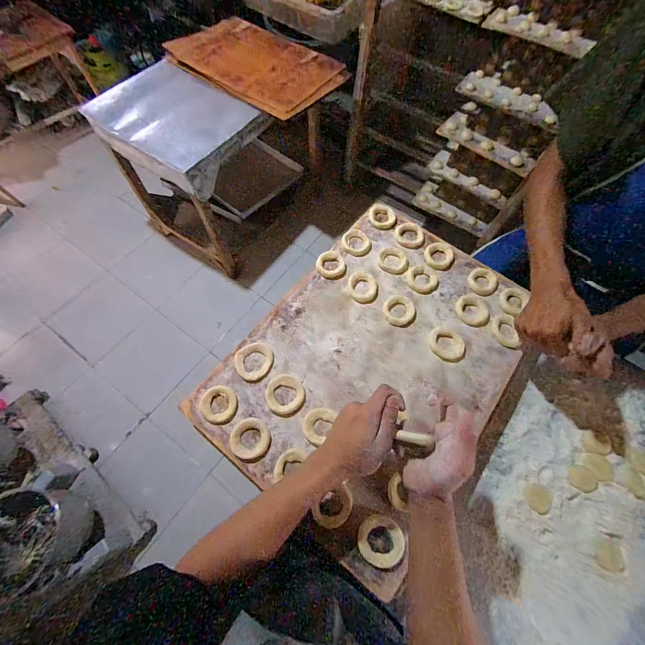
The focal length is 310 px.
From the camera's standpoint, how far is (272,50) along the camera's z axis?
137.9 centimetres

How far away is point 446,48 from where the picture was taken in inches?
54.06

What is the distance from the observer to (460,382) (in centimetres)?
54.7

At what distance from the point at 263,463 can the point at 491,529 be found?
0.39 metres

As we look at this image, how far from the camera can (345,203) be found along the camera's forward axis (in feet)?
6.58

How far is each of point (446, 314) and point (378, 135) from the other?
1579 millimetres

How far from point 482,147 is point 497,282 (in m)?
1.07

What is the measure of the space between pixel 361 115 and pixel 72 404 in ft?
7.00

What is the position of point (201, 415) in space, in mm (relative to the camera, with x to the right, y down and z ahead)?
(-200, 154, 506)

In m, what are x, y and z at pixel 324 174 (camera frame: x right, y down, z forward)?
(0.011, -0.920, 1.891)

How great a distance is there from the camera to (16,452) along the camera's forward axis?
3.962 ft

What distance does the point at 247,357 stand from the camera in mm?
553

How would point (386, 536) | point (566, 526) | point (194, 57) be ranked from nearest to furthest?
point (386, 536), point (566, 526), point (194, 57)

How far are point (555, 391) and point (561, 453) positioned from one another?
0.12 metres

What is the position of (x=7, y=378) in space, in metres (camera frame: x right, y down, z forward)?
(-1.645, 0.294, 1.591)

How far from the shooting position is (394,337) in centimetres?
58.1

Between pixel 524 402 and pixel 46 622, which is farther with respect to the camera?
pixel 46 622

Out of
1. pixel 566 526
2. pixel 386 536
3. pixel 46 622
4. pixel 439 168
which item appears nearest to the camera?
pixel 386 536

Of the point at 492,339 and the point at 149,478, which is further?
the point at 149,478

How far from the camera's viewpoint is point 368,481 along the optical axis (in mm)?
472

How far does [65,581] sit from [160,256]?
1.47 m

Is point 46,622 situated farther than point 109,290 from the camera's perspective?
No

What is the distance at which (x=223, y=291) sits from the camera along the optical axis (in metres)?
1.75
